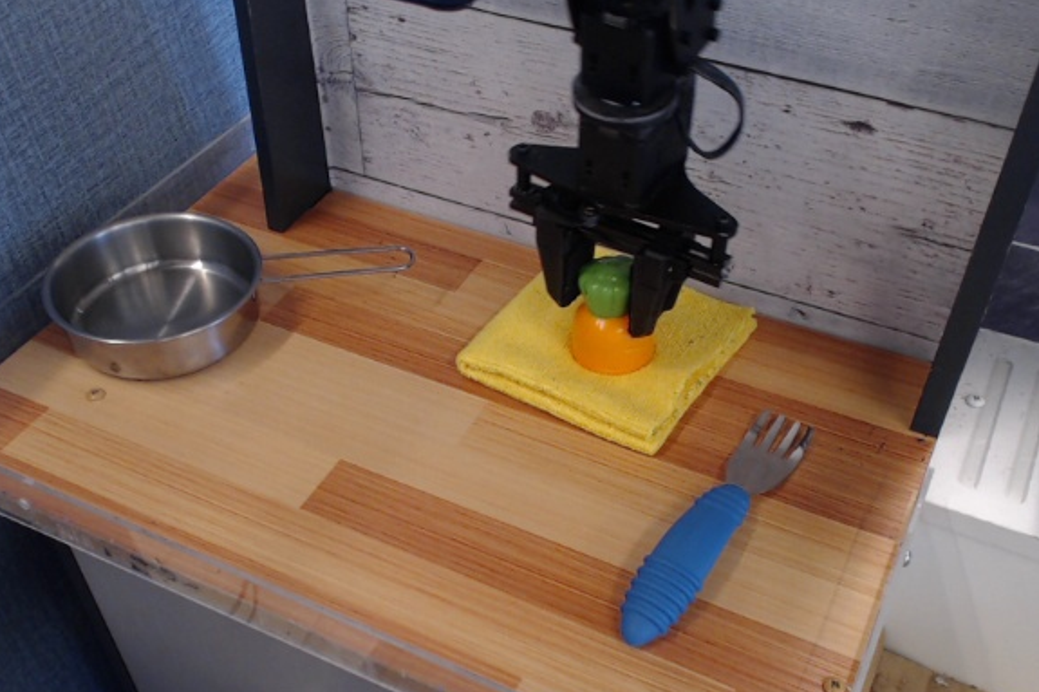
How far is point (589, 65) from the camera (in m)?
0.400
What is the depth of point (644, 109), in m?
0.401
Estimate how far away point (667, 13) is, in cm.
38.3
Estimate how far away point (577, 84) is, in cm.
41.6
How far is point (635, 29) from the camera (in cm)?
37.9
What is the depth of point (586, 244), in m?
0.493
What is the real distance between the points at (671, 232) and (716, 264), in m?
0.023
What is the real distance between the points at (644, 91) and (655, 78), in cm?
0.6
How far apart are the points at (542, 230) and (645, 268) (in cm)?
4.9
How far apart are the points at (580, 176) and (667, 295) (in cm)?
6.1
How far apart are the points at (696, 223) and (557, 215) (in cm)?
6.3
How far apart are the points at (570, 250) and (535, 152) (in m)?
0.045
